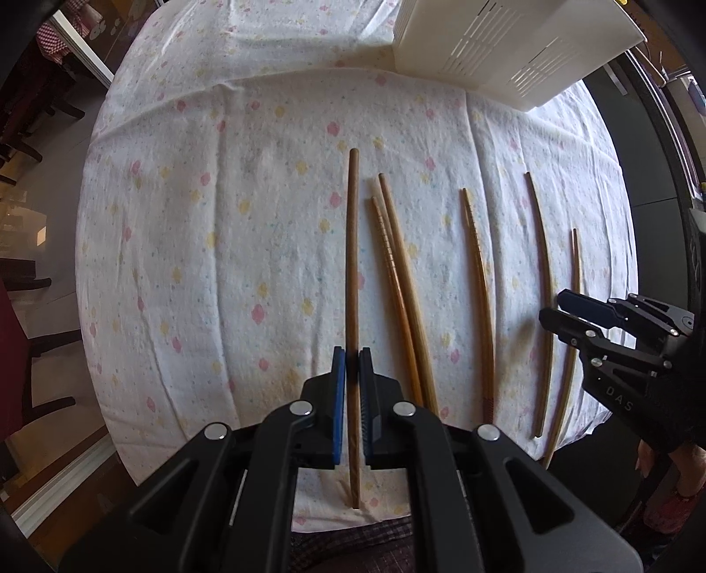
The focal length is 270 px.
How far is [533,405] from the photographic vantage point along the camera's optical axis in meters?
0.176

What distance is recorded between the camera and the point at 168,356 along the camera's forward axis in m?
0.141

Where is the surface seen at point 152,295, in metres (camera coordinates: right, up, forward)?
(-0.126, -0.003, 0.140)

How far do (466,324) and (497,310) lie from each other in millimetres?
28

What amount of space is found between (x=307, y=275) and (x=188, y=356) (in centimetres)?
9.2

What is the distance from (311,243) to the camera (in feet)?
0.499

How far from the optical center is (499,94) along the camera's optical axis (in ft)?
0.499

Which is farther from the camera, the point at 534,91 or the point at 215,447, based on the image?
the point at 534,91

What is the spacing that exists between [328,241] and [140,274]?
12.7 cm

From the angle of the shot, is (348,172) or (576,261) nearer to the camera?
(348,172)

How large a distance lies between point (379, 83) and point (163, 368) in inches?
9.66

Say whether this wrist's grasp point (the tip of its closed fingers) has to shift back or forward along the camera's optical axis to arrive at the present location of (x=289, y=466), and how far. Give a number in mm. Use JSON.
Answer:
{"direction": "back", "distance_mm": 72}

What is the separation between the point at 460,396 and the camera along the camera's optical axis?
16.6 centimetres

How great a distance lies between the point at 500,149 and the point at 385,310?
0.154 meters

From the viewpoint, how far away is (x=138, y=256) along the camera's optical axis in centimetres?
13.7

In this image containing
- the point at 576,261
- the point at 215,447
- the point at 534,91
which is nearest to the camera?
the point at 215,447

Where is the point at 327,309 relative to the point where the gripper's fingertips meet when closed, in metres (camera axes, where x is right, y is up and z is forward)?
(-0.013, 0.024, 0.023)

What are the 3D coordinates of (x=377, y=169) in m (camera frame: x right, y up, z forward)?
(0.017, 0.074, 0.156)

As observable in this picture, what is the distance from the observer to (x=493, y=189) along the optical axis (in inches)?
6.50

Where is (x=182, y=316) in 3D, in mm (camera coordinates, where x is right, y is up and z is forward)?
(-102, -16, 143)

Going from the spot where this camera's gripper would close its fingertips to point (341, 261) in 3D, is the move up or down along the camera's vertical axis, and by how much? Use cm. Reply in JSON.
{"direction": "up", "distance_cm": 5.1}

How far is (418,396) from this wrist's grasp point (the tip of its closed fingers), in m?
0.061

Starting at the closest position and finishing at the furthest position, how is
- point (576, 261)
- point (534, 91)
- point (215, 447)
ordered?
point (215, 447) < point (534, 91) < point (576, 261)

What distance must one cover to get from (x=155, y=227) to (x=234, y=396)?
119 millimetres

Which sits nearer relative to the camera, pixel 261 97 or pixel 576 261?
pixel 261 97

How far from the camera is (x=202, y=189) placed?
0.467 ft

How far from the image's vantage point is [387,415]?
80 mm
